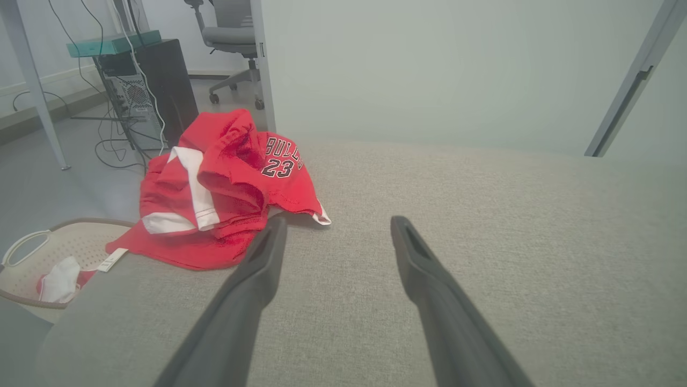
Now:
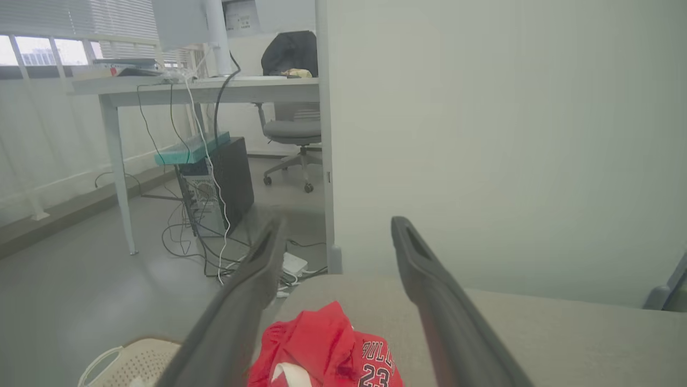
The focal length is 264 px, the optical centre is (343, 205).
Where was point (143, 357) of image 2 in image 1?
[75, 241]
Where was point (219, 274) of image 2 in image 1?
hidden
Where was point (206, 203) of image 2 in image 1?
[140, 109]
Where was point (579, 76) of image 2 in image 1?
out of view
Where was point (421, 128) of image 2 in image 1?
out of view
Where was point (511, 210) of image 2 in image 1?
[448, 81]
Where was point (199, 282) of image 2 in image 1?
hidden
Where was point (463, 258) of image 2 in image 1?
[403, 138]
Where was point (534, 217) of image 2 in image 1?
[469, 88]
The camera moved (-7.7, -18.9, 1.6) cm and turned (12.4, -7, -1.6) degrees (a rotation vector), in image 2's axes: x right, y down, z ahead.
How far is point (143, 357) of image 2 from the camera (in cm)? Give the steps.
Match in image 1: (75, 241)
Lens distortion: too large to triangulate
Estimated depth ≈ 68.7 cm
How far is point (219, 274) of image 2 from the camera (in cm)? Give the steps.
Match in image 1: hidden, so can't triangulate
Estimated depth ≈ 118.5 cm
